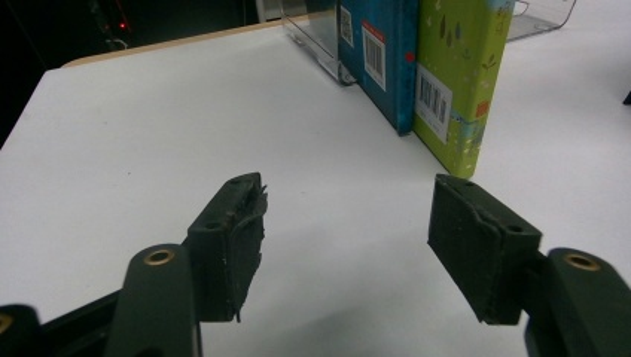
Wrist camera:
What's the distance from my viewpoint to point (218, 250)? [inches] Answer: 2.7 in
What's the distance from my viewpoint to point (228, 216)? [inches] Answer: 2.9 in
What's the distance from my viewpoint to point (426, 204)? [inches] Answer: 7.2 in
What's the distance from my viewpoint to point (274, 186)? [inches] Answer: 8.2 in
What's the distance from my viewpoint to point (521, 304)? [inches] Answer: 2.8 in
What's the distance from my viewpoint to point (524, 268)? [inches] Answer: 2.8 in
